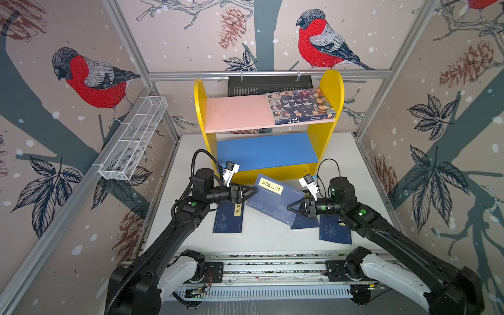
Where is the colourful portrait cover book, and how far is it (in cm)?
(304, 105), 73.4 cm
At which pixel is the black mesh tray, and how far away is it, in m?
(250, 85), 0.962 m
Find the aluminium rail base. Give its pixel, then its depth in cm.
(269, 275), 74.6 cm
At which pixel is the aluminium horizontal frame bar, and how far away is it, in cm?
(156, 75), 92.6 cm
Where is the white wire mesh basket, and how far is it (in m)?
(122, 161), 0.715 m
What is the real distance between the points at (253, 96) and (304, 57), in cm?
33.2
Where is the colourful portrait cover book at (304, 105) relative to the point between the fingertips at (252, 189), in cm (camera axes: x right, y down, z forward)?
19.8, -32.5, -0.2
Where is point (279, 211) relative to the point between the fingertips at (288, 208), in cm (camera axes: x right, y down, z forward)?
-3.1, 1.1, -0.6
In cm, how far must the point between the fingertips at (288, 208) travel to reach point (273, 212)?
5.5
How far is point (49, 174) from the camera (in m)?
0.524
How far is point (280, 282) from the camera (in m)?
0.730
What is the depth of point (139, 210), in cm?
89.8
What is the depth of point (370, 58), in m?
0.896
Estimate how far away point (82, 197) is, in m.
0.574
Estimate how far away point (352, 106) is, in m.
1.108
